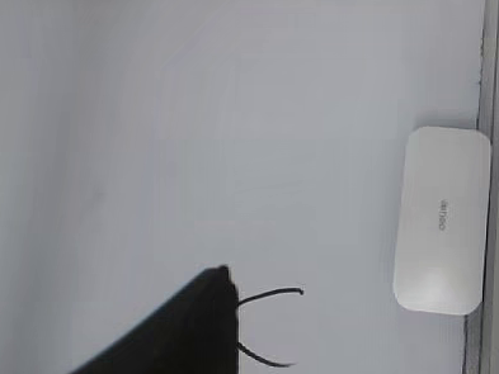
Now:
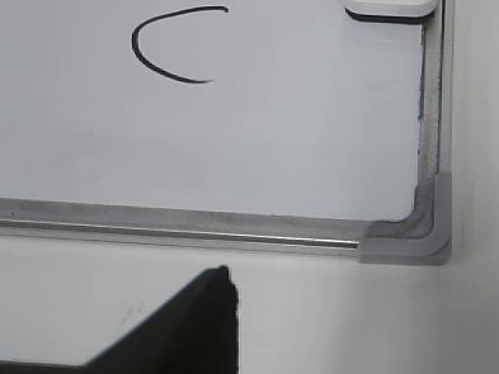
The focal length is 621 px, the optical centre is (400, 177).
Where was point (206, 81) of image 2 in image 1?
[289, 365]
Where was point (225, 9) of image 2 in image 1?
[300, 291]
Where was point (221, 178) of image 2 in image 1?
out of view
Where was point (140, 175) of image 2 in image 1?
out of view
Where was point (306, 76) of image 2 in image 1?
[369, 361]
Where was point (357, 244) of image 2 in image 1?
out of view
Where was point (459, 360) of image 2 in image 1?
out of view
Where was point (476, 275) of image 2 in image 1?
out of view
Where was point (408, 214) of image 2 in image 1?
out of view
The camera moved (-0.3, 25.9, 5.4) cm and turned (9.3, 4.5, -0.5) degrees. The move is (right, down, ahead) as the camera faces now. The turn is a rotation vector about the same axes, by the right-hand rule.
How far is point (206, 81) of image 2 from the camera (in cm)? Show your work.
Same point in image 1: (289, 365)
Lens distortion: small
With the camera's turn undone = (289, 365) rotated by (-9.3, -4.5, 0.5) degrees = (226, 485)
Parallax in y = 485 - 81 = 404 px
Pixels from centre = 485 - 177 = 308 px
Depth = (focal length * move down - pixels from centre * move ahead) / parallax = (621 * 25.9 - 308 * 5.4) / 404 = (16083.9 - 1663.2) / 404 = 14420.7 / 404 = 35.7 cm
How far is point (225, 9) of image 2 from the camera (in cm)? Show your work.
Same point in image 1: (300, 291)
Lens distortion: small
With the camera's turn undone = (300, 291) rotated by (-9.3, -4.5, 0.5) degrees = (242, 401)
Parallax in y = 401 - 9 = 392 px
Pixels from centre = 401 - 177 = 224 px
Depth = (focal length * move down - pixels from centre * move ahead) / parallax = (621 * 25.9 - 224 * 5.4) / 392 = (16083.9 - 1209.6) / 392 = 14874.3 / 392 = 37.9 cm
